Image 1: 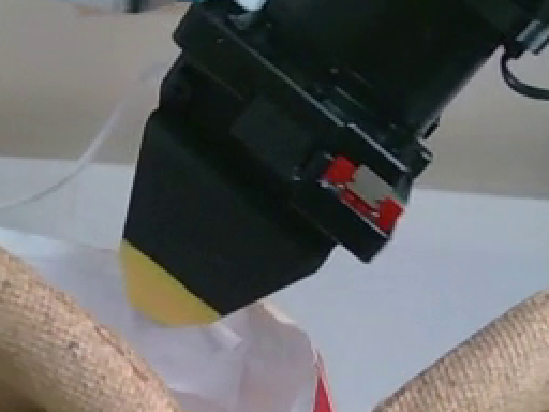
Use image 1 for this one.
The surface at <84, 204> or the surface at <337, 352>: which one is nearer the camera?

Comparing the surface at <84, 204> with the surface at <337, 352>, the nearer to the camera is the surface at <337, 352>.

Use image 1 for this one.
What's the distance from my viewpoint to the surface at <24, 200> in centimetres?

Looking through the camera, the surface at <24, 200> is about 69.6cm away.

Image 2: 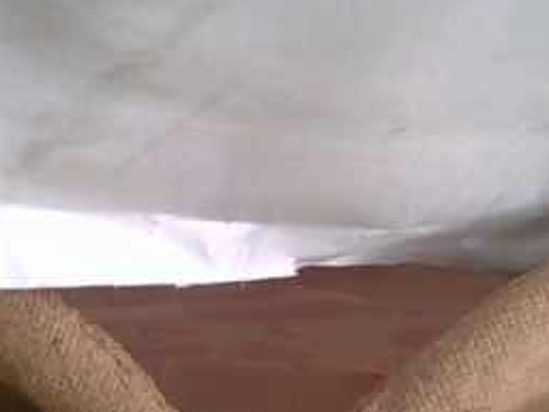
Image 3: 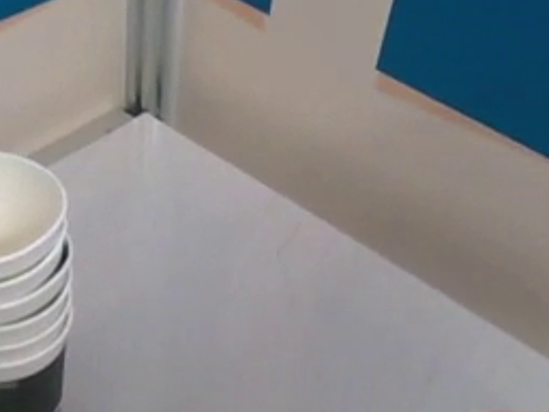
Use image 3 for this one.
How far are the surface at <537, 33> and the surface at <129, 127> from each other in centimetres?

Between the surface at <537, 33> and the surface at <129, 127>, the distance is 38.4cm.

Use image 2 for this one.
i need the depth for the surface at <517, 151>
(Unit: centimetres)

The estimated depth of the surface at <517, 151> from the camera is 7.8cm.

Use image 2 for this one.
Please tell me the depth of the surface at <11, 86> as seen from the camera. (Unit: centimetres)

The surface at <11, 86> is at a depth of 6.3cm.

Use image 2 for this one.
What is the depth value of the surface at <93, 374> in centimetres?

The range from the camera to the surface at <93, 374> is 7.0cm.

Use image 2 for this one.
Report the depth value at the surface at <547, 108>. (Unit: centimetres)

The distance between the lens and the surface at <547, 108> is 7.4cm.

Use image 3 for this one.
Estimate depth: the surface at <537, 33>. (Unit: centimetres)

Seen from the camera, the surface at <537, 33> lies at a depth of 61.9cm.

